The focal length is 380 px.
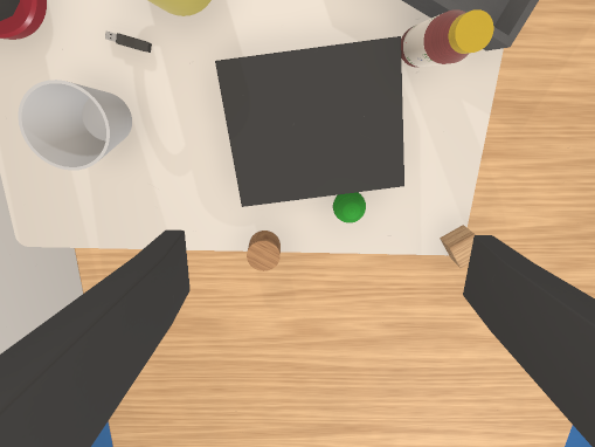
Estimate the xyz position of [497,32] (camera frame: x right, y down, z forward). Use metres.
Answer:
(0.195, -0.187, 0.372)

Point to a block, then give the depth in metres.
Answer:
(458, 245), 0.467 metres

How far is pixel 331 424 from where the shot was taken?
608 millimetres

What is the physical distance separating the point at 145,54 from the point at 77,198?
0.630ft

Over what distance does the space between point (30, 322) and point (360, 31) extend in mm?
766

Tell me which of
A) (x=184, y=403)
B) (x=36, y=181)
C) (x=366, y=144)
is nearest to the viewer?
(x=366, y=144)

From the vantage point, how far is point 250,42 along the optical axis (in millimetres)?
413

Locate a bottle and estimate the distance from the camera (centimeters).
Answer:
(447, 38), 31.3 centimeters

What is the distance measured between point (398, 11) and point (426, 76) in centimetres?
7.5

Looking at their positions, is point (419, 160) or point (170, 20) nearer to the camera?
point (170, 20)

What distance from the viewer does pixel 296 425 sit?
60.7 centimetres

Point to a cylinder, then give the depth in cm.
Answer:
(263, 250), 46.2 cm

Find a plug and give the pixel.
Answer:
(129, 41)

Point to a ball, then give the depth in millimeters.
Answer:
[350, 207], 441 millimeters

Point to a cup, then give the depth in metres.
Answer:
(73, 123), 0.416 metres

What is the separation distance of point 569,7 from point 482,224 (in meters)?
0.254

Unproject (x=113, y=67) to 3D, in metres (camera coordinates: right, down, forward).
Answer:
(-0.200, -0.171, 0.418)

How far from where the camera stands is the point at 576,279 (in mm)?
529

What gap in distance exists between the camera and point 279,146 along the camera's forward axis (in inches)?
15.77

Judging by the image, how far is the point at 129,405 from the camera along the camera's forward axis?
0.583 m

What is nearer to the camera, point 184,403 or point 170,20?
point 170,20

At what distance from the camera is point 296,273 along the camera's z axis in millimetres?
513

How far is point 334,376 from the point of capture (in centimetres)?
57.5
